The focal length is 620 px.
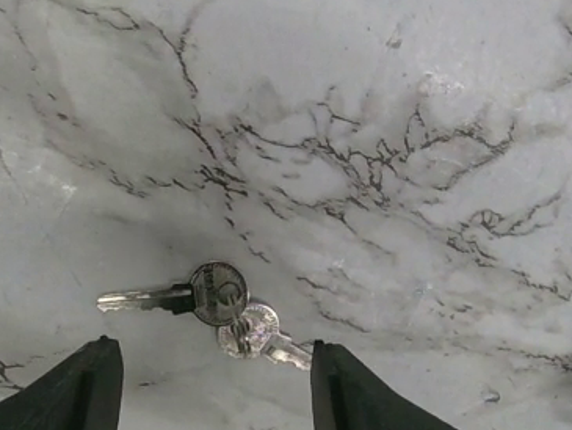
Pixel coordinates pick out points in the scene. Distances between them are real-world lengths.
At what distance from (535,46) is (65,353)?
0.16m

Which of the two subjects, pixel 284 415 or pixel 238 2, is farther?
pixel 284 415

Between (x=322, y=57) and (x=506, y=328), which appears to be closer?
(x=322, y=57)

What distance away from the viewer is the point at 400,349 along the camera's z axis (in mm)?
197

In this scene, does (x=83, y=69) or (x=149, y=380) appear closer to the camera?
(x=83, y=69)

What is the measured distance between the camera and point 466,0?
16.9 centimetres

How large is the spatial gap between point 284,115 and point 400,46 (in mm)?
35

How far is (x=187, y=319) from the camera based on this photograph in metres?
0.18

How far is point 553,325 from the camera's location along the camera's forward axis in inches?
7.92

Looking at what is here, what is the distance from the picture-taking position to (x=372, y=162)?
0.18 m

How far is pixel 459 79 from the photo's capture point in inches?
6.87

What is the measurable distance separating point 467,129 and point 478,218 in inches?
1.07

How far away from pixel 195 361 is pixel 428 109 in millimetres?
102

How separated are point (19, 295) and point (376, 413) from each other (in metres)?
0.12

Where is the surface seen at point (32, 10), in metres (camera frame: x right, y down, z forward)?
(-0.064, -0.051, 0.155)

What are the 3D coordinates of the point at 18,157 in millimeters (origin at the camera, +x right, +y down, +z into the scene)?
(-73, -16, 165)

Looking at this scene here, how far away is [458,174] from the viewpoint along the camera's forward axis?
18.2 centimetres

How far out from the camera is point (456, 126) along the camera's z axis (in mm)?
178

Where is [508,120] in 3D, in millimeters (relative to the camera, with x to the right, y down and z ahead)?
(62, -26, 179)

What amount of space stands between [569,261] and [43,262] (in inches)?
6.28

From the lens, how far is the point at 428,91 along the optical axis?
17.4cm
